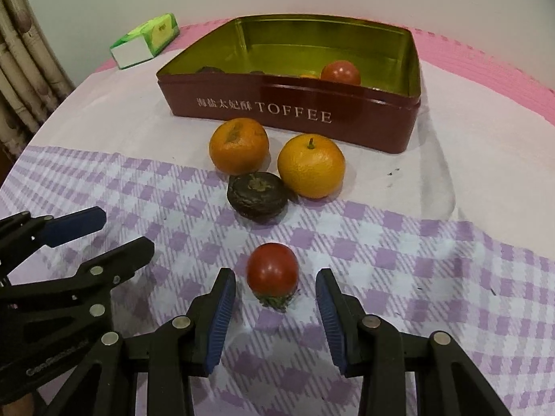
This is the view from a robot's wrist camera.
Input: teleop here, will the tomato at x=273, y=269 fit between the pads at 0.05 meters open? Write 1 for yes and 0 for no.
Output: 1
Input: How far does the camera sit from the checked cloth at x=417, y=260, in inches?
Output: Approximately 5.1 inches.
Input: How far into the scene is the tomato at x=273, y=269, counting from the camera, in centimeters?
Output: Approximately 11.1 centimeters.
